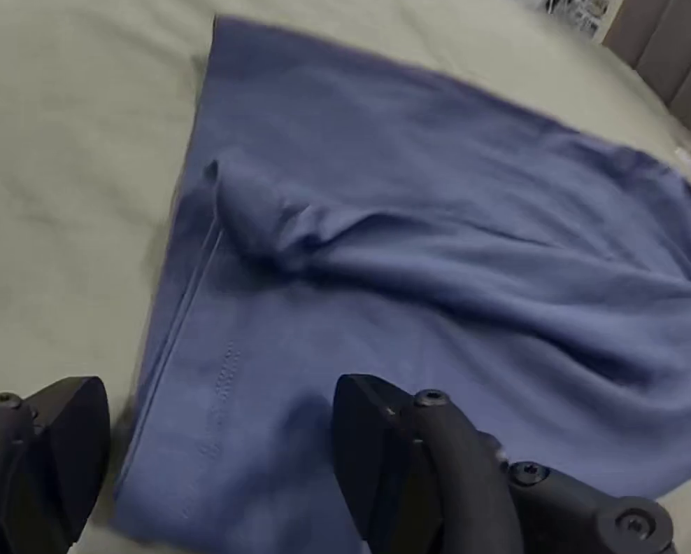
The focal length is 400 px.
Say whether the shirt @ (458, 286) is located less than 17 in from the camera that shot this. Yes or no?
Yes.
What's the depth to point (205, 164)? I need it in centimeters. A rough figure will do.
16 cm.
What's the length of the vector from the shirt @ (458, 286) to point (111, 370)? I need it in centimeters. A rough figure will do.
15 cm.
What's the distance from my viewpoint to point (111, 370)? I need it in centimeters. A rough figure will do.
11 cm.
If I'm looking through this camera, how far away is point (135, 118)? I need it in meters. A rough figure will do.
0.17 m.
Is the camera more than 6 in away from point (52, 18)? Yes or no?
Yes.
